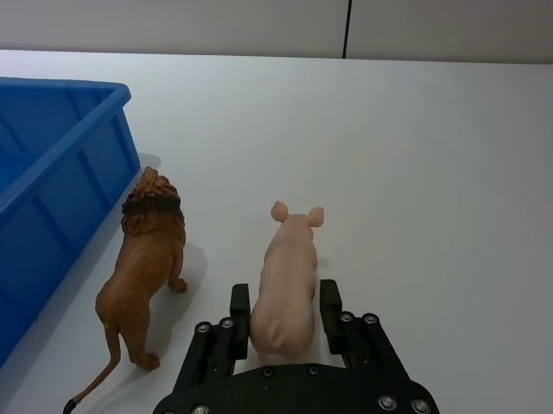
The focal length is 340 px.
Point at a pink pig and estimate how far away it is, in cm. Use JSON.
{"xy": [290, 276], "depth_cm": 16.4}
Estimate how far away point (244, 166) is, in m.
0.311
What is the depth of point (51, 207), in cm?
20.1
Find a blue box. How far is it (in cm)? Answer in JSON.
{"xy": [51, 172], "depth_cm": 19.3}
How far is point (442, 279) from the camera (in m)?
0.217
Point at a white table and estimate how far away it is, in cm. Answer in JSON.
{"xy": [432, 172], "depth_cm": 29.8}
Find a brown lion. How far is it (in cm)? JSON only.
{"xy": [146, 267], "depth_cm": 17.0}
